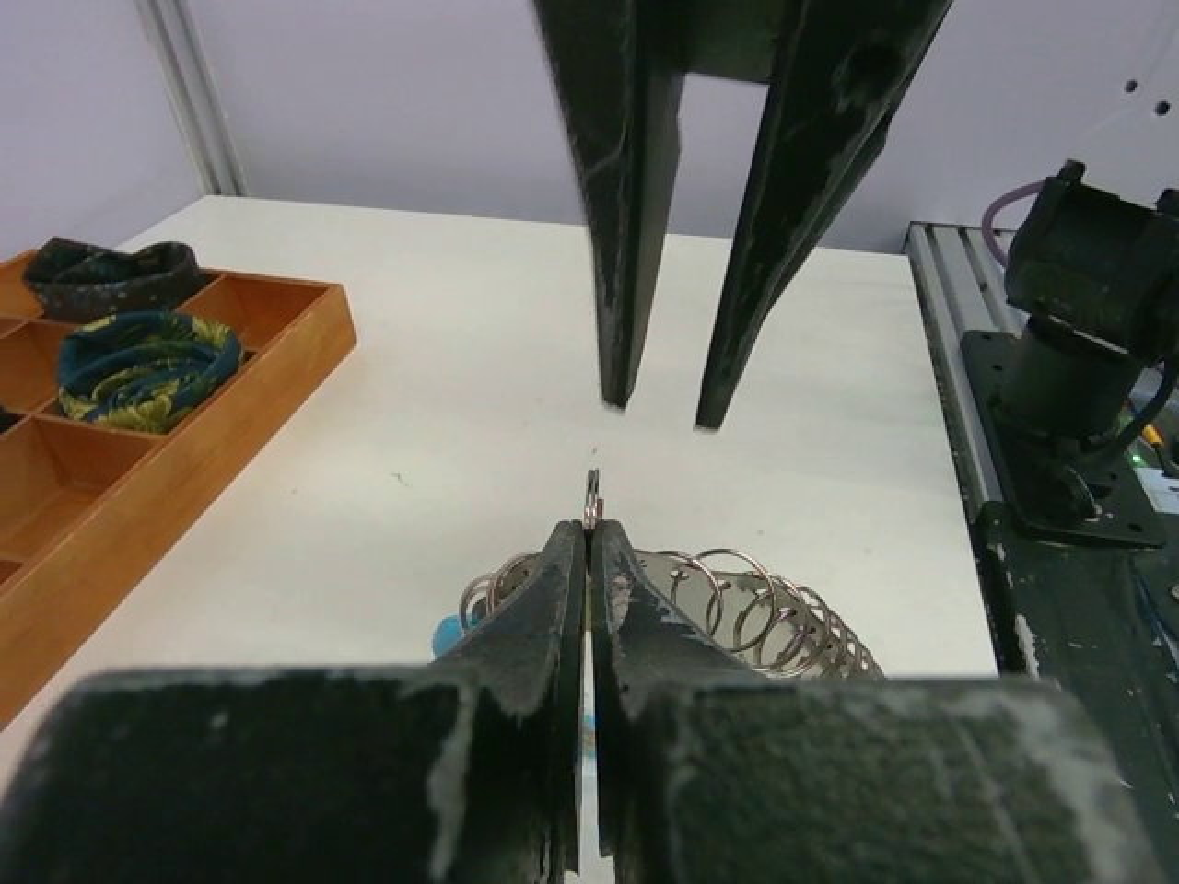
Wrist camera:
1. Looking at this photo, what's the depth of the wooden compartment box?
about 12.5 inches
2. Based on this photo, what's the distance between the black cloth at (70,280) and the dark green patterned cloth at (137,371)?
about 4.2 inches
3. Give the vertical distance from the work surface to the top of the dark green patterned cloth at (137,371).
about 2.7 inches
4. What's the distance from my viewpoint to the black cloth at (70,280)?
about 18.0 inches
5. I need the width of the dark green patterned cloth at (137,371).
about 3.6 inches
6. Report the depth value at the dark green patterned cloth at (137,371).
about 16.2 inches
